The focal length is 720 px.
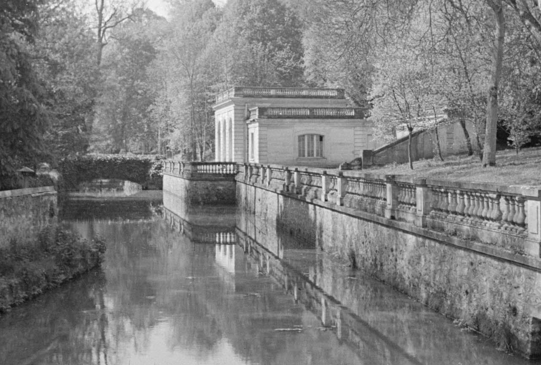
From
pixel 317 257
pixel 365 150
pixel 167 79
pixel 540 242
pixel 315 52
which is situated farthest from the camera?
pixel 167 79

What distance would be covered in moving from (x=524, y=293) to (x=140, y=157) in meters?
44.9

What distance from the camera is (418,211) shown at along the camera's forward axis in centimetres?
1292

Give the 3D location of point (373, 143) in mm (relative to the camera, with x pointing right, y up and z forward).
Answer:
(6074, 2318, 42114)

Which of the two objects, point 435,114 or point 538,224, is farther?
point 435,114

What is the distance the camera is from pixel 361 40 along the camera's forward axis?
14.8 meters

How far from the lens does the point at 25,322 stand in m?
12.0

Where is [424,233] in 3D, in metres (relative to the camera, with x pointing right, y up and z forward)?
(2.64, -0.87, 12.25)

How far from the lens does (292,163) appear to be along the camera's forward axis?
131 feet

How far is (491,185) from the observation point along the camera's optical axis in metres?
10.4

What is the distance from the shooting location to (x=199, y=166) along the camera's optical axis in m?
39.0

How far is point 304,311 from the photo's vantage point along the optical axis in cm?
1274

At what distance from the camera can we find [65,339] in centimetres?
1108

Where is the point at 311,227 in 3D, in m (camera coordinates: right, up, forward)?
(1.21, -1.34, 21.28)

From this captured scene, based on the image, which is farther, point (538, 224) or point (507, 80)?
point (507, 80)

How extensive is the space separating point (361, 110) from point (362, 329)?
29.8m

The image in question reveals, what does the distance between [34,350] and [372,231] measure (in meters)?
7.64

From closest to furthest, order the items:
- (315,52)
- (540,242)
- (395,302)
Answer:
(540,242) → (395,302) → (315,52)

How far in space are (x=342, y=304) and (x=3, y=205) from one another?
735cm

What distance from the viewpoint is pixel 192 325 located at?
463 inches

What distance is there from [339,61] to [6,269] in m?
9.58

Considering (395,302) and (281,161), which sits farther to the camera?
(281,161)

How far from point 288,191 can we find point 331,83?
2563 cm
